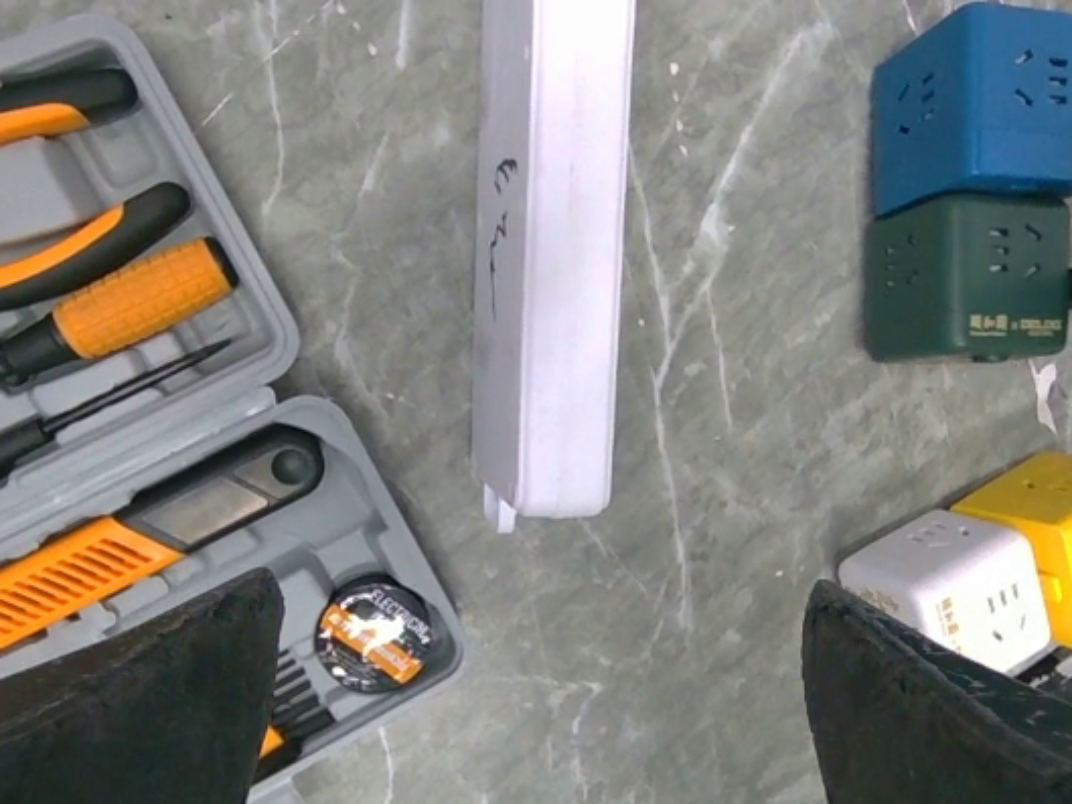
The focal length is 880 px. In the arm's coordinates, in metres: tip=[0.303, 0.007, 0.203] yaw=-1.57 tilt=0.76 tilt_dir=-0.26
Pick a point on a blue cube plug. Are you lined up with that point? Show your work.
Blue cube plug: at (987, 92)
Going straight down, the gripper lands at: (442, 459)
Gap right in the picture ≈ 0.180 m
Gap up in the picture ≈ 0.132 m
Picture right, in the arm's axes = (cos(yaw), sin(yaw)) = (cos(-1.57), sin(-1.57)) = (0.001, -1.000)
Picture up, in the arm's axes = (-sin(yaw), cos(yaw)) = (1.000, 0.001)
Move = gap right × picture right + gap up × picture up = 0.180 × (0.001, -1.000) + 0.132 × (1.000, 0.001) = (0.132, -0.180) m
Target = tip + move = (0.303, 0.007) + (0.132, -0.180) = (0.435, -0.173) m
Distance to move = √(0.132² + (-0.180)²) = 0.223 m
Lined up (within 0.02 m)? 0.223 ≥ 0.02, so no
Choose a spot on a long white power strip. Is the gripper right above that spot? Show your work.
Long white power strip: at (558, 41)
Going straight down, the gripper lands at: (442, 459)
Gap right in the picture ≈ 0.025 m
Gap up in the picture ≈ 0.127 m
Picture right, in the arm's axes = (cos(yaw), sin(yaw)) = (cos(-1.57), sin(-1.57)) = (0.001, -1.000)
Picture up, in the arm's axes = (-sin(yaw), cos(yaw)) = (1.000, 0.001)
Move = gap right × picture right + gap up × picture up = 0.025 × (0.001, -1.000) + 0.127 × (1.000, 0.001) = (0.127, -0.025) m
Target = tip + move = (0.303, 0.007) + (0.127, -0.025) = (0.430, -0.018) m
Distance to move = √(0.127² + (-0.025)²) = 0.129 m
Lined up (within 0.02 m)? 0.129 ≥ 0.02, so no
